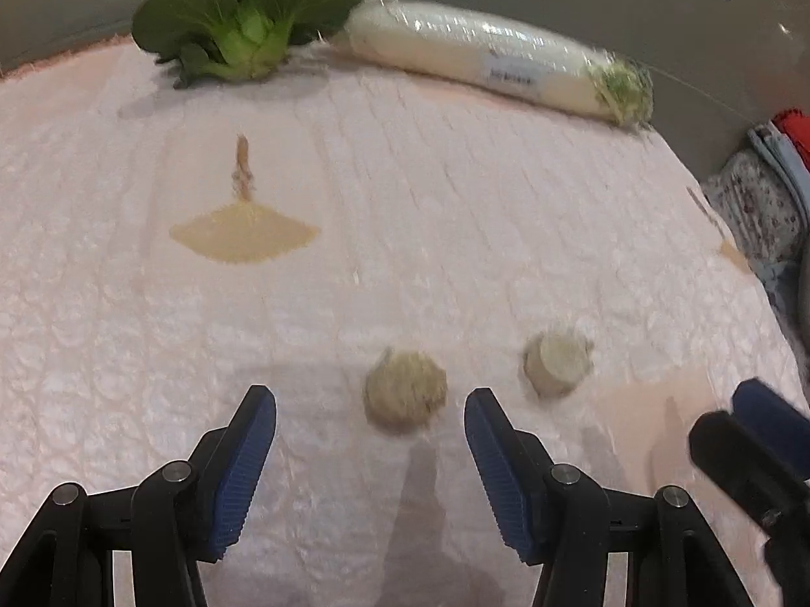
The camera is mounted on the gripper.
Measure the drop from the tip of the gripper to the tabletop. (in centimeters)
The drop is 1.9 cm.
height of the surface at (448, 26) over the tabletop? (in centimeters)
Its height is 5.5 cm.
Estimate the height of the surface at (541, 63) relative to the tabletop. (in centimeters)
Its height is 4.7 cm.
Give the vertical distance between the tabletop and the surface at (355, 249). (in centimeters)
It's 0.0 cm up.
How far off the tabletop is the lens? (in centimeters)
It's 14.7 cm up.
